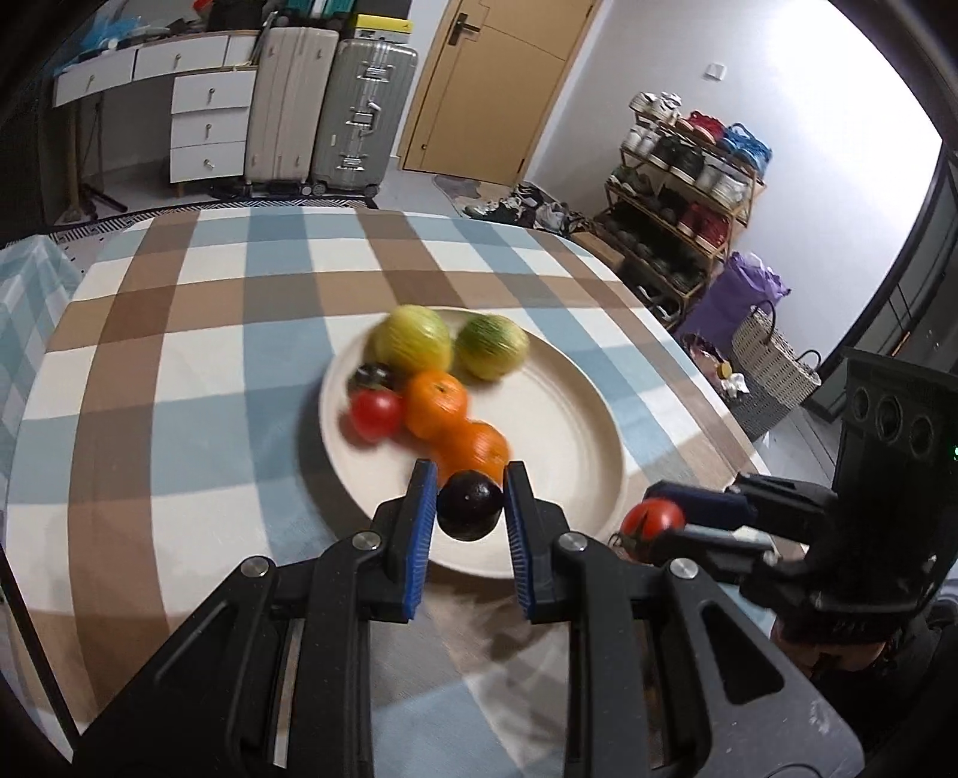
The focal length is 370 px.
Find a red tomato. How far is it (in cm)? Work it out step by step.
Position in the image: (374, 409)
Edges: (349, 415), (403, 415)
Apparent span = 403 - 349 = 54 px
True span ≈ 3.0 cm
Distance = focal length * true span / apparent span = 370 * 3.0 / 54 = 20.6 cm
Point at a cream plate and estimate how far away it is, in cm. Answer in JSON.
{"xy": [557, 422], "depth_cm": 27.0}
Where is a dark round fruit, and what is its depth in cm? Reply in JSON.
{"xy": [470, 498], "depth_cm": 11.5}
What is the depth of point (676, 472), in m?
0.283
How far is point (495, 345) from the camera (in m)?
0.246
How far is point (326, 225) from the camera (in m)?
0.371
